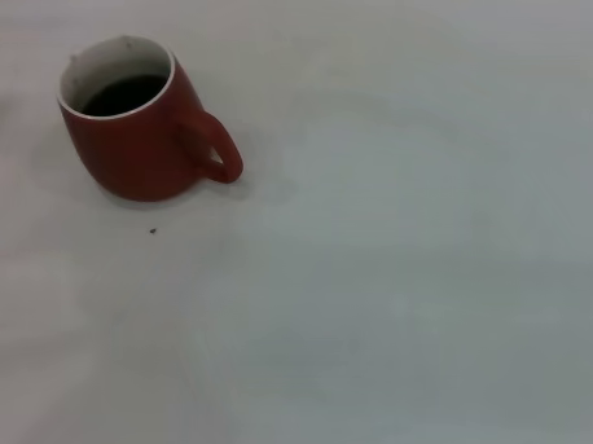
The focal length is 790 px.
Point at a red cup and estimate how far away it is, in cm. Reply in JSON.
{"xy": [131, 150], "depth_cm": 47.5}
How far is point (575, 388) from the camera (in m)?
0.458
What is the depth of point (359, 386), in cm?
45.9
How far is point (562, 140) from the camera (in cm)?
54.9
